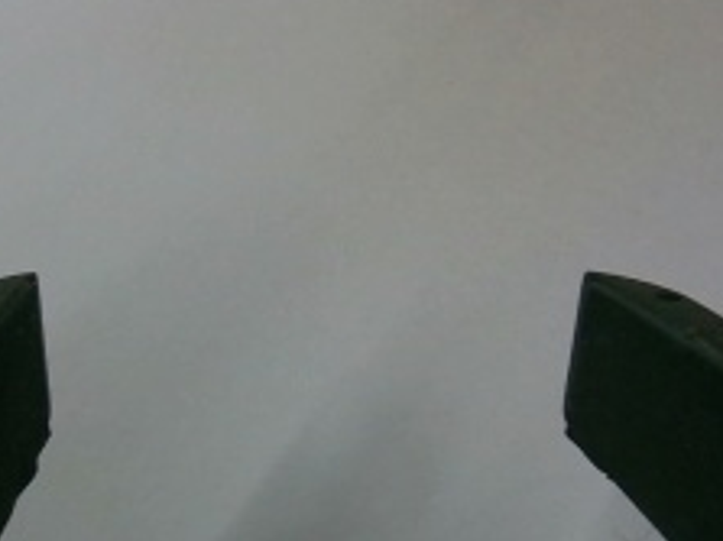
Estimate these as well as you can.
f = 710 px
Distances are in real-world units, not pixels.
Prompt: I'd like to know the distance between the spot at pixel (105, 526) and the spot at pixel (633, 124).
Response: About 18.1 centimeters

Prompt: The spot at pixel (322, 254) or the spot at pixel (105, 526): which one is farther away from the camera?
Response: The spot at pixel (322, 254)

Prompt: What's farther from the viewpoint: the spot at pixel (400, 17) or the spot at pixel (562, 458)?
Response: The spot at pixel (400, 17)

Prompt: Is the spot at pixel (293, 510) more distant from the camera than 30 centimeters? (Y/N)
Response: N

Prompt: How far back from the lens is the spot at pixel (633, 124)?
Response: About 22.0 centimeters

